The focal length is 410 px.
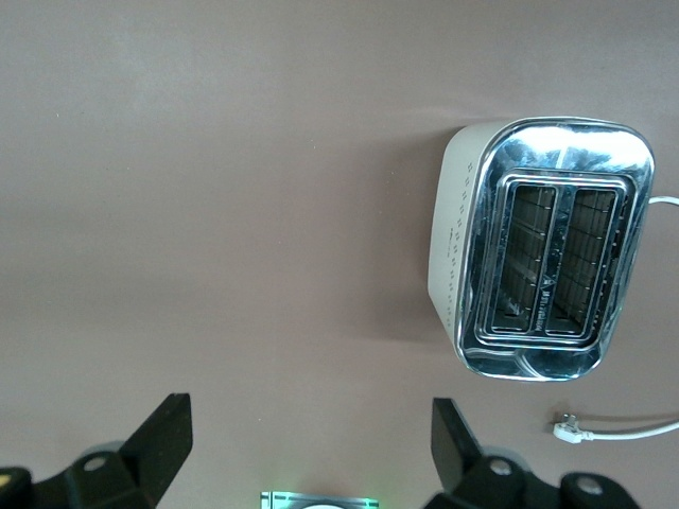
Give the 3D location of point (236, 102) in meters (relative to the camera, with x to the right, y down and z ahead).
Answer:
(-0.132, -0.191, 0.507)

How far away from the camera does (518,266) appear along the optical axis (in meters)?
0.410

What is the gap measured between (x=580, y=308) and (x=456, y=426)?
0.336 meters

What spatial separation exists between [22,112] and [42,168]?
0.069 meters

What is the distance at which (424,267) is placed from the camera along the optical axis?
561mm

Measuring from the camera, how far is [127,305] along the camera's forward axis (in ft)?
1.924

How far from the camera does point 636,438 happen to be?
62.8 centimetres

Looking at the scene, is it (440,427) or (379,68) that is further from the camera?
(379,68)

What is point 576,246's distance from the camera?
0.407 m

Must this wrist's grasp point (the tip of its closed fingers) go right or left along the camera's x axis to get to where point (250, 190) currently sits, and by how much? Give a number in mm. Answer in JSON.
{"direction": "left", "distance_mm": 109}

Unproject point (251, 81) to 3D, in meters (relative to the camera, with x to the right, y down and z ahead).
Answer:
(-0.110, -0.215, 0.500)

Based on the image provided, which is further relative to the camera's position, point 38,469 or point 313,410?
point 38,469

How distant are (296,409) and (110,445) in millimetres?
312

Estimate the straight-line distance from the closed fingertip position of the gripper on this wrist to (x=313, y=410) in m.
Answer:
0.500

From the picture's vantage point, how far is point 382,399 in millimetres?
622

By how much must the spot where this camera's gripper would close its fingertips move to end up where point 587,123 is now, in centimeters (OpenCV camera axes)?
(21.4, -17.0, 17.4)

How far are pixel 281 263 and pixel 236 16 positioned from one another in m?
0.308

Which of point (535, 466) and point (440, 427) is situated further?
point (535, 466)

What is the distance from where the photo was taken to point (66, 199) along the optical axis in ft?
1.783

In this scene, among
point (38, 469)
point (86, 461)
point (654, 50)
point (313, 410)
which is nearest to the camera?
point (86, 461)

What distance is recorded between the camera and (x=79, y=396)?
2.070 feet

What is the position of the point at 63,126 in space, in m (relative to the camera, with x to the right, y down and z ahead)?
(-0.356, -0.166, 0.518)

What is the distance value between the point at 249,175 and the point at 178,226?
0.121 m

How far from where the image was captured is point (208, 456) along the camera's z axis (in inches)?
25.91

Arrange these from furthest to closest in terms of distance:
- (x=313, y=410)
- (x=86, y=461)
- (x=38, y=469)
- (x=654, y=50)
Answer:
(x=38, y=469), (x=313, y=410), (x=654, y=50), (x=86, y=461)

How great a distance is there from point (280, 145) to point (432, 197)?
206 millimetres

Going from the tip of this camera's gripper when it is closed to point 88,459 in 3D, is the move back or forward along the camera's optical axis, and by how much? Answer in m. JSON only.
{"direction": "back", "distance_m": 0.053}
